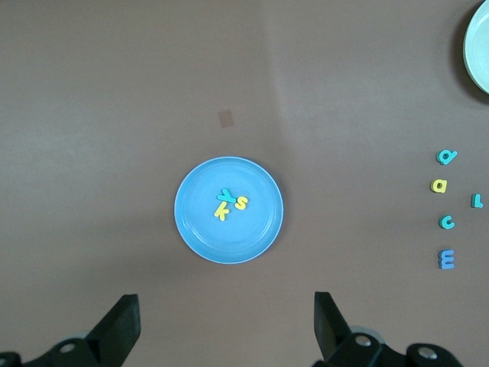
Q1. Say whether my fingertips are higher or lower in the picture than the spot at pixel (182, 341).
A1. higher

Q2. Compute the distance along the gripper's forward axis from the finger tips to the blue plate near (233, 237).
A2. 39.1 cm

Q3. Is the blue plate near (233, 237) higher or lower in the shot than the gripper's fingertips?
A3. higher

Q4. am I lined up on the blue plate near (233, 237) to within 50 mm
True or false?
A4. false

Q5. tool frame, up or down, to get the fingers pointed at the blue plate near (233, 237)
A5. down

